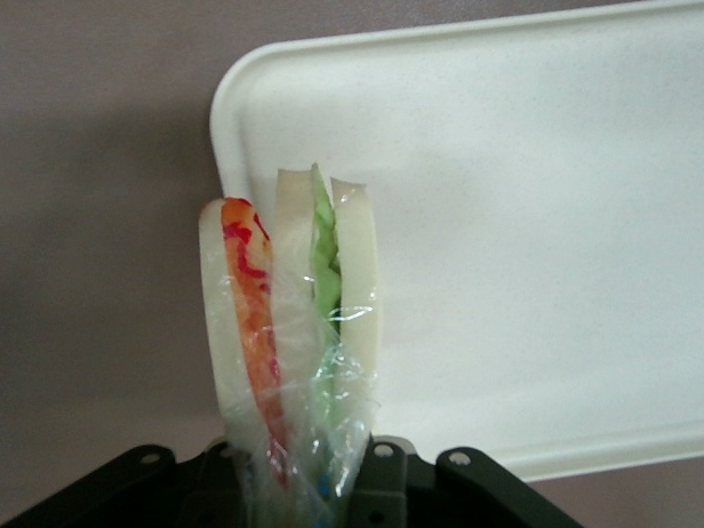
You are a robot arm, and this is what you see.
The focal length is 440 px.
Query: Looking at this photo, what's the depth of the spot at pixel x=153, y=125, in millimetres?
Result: 195 mm, roughly.
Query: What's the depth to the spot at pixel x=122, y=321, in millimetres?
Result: 230 mm or so.
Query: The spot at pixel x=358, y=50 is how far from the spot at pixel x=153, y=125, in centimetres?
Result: Around 9 cm.
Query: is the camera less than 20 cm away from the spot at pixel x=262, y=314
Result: yes
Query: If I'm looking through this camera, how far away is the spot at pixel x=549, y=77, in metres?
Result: 0.20 m or so.
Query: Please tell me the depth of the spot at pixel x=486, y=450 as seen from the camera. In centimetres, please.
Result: It's 29 cm away.
